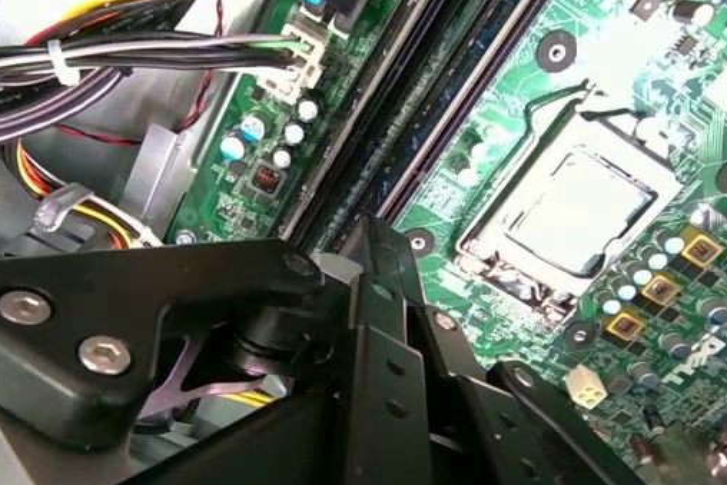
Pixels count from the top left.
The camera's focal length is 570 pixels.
**Question:** Work out how long the processor socket is.
A. 0.073 meters
B. 0.124 meters
C. 0.210 meters
D. 0.043 meters
**Answer:** A

**Question:** Teleop here, how wide is the processor socket so I can set the jaws?
A. 0.222 meters
B. 0.137 meters
C. 0.084 meters
D. 0.052 meters
**Answer:** D

**Question:** What's the camera's distance to the green motherboard at pixel (598,226)?
A. 0.192 meters
B. 0.025 meters
C. 0.049 meters
D. 0.097 meters
**Answer:** A

